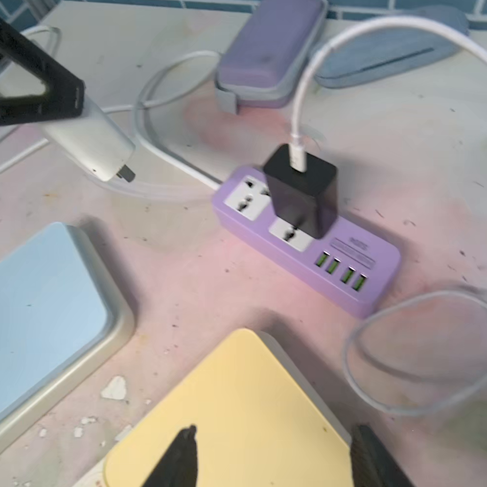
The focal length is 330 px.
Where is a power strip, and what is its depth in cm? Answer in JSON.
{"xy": [347, 264], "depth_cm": 23.9}
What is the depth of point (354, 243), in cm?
24.5
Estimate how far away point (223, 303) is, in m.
0.278
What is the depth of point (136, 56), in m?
0.466
